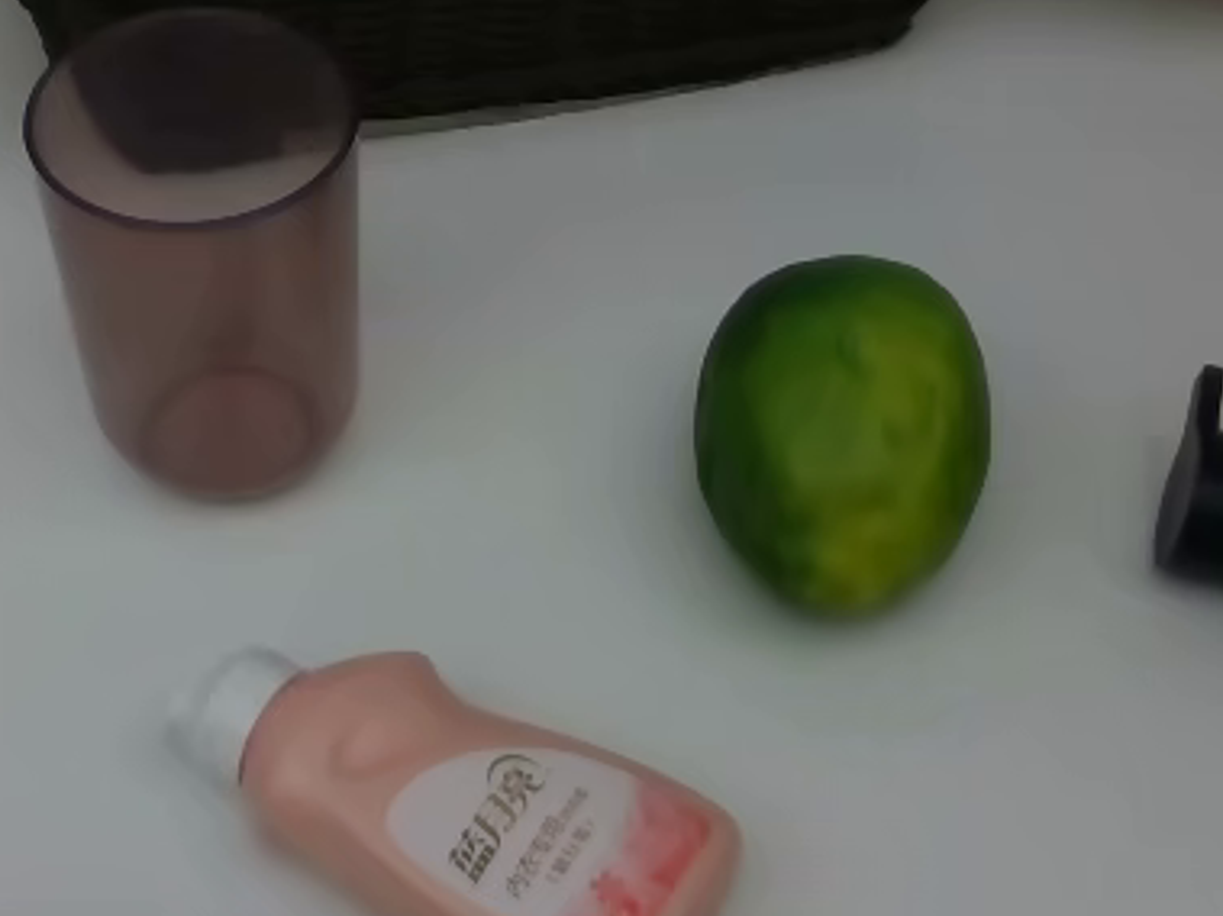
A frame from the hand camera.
Operator: The cup at (201, 249): how long?
Robot: roughly 0.109 m
Operator: What does the cup at (201, 249) measure across?
Robot: roughly 0.063 m
Operator: From the camera, how far is the cup at (201, 249)?
Robot: roughly 0.388 m
Operator: depth of the soap bottle at (482, 840)
Robot: roughly 0.376 m
Operator: distance from camera to the lime-like fruit at (843, 424)?
Robot: roughly 0.408 m
